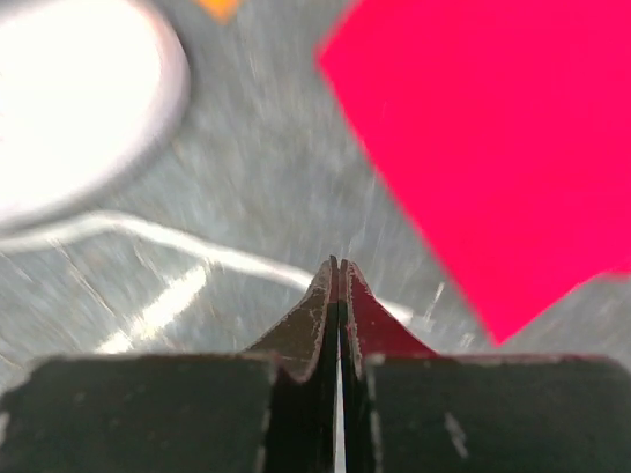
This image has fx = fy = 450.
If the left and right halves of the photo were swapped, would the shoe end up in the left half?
No

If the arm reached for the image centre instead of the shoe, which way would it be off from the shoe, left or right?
Right

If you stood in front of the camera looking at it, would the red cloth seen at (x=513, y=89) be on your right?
No

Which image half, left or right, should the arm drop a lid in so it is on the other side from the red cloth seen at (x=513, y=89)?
Left

